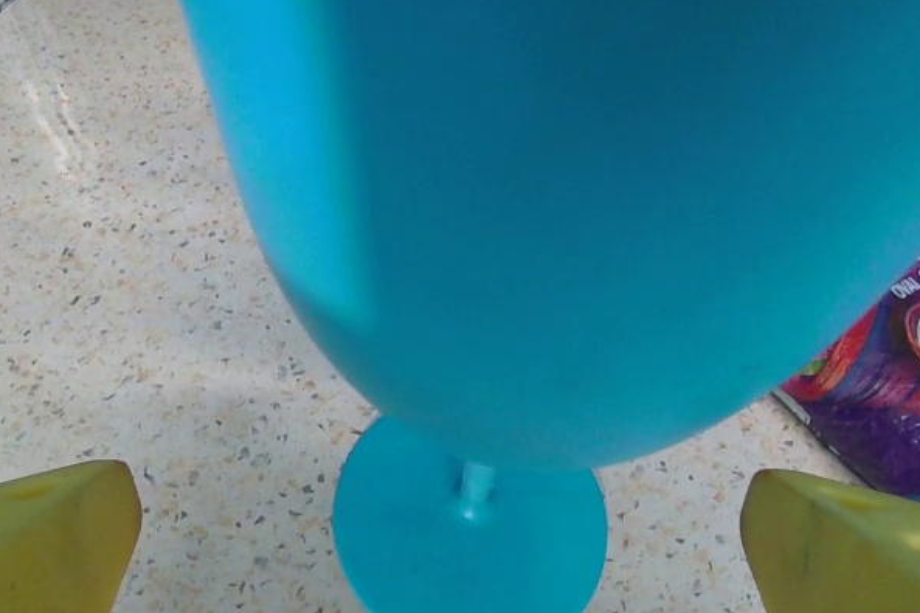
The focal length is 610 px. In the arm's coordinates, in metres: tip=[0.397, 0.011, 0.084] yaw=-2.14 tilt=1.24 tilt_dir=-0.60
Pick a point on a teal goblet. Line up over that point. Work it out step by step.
Teal goblet: pixel (554, 187)
Going straight down, the gripper lands at: (437, 500)
Gap right in the picture ≈ 0.004 m
Gap up in the picture ≈ -0.007 m (measured parallel to the ground, though from here the point appears above the landing spot)
Picture right, in the arm's axes = (cos(yaw), sin(yaw)) = (cos(-2.14), sin(-2.14)) = (-0.539, -0.842)
Picture up, in the arm's axes = (-sin(yaw), cos(yaw)) = (0.842, -0.539)
Move = gap right × picture right + gap up × picture up = 0.004 × (-0.539, -0.842) + (-0.007) × (0.842, -0.539) = (-0.008, 0.000) m
New position = tip + move = (0.397, 0.011) + (-0.008, 0.000) = (0.389, 0.011) m
Length of the move = √((-0.008)² + 0.000²) = 0.008 m
Lined up before moving (within 0.02 m)? 0.008 < 0.02, so yes
